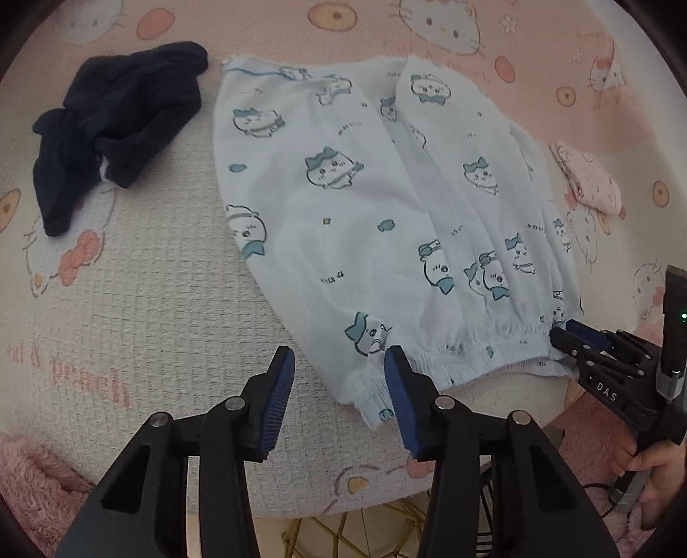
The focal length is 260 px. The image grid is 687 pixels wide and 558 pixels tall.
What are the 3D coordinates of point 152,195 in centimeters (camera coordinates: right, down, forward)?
(-14.6, -7.3, 15.9)

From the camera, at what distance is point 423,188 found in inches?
7.83

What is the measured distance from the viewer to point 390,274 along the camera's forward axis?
0.162 m

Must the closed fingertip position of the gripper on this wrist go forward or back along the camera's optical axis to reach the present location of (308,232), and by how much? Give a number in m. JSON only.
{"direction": "forward", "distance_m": 0.033}

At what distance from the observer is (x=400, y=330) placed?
15.3cm

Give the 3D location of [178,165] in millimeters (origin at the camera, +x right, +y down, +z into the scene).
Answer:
(-131, -100, 169)

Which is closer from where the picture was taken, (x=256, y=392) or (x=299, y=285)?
(x=256, y=392)

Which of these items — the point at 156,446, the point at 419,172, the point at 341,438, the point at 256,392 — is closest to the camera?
the point at 156,446

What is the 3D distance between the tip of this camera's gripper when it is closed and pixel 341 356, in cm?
1.9

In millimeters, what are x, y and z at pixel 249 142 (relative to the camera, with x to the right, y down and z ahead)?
(-69, -112, 172)

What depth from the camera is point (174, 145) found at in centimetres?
17.3

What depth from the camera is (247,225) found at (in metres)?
0.157

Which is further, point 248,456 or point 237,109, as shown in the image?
point 237,109

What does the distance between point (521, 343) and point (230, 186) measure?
0.255 metres

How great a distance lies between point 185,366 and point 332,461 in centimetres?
11.0

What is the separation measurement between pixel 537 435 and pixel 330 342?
11.7cm

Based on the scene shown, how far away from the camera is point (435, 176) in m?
0.204

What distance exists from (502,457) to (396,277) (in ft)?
0.397

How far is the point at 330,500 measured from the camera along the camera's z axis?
0.134 meters

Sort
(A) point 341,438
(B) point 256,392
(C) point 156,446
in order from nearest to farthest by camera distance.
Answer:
(C) point 156,446 → (B) point 256,392 → (A) point 341,438

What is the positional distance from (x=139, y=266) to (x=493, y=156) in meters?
0.337

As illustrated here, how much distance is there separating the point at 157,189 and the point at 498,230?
0.291m

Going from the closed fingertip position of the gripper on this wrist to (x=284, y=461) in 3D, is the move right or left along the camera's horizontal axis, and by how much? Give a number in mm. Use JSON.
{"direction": "left", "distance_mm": 34}

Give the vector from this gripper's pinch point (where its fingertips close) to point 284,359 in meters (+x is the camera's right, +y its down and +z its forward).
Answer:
(-0.022, -0.005, -0.026)

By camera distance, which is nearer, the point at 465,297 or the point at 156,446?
the point at 156,446

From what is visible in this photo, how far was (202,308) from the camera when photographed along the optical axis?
0.485 feet

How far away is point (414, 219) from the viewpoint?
0.174 m
